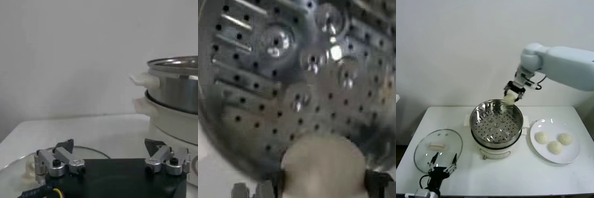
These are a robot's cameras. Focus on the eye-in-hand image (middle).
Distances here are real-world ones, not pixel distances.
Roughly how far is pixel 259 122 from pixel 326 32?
0.14 metres

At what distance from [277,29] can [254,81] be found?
6.8 cm

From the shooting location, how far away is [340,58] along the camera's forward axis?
14.75 inches

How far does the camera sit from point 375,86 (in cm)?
39.3

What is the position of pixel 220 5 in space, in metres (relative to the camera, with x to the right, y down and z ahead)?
(-0.083, -0.102, 0.330)

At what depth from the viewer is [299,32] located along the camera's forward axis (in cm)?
35.8

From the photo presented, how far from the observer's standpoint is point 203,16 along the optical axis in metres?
0.32

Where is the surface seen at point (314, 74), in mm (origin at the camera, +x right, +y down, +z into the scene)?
(22, -31, 371)

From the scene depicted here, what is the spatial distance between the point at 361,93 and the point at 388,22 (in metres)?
0.10

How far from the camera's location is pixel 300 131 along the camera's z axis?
0.38 metres

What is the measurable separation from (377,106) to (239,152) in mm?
195

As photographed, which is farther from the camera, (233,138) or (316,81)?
(316,81)

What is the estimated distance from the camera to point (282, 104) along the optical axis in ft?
1.22

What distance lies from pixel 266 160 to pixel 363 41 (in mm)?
195

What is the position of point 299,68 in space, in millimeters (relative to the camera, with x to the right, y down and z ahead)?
(3, -37, 366)

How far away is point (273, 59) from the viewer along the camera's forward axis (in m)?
0.36

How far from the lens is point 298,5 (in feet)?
1.16

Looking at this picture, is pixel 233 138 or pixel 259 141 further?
pixel 259 141

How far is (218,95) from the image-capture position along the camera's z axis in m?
0.35

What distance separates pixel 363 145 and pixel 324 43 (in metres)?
0.14

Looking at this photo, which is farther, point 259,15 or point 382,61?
point 382,61
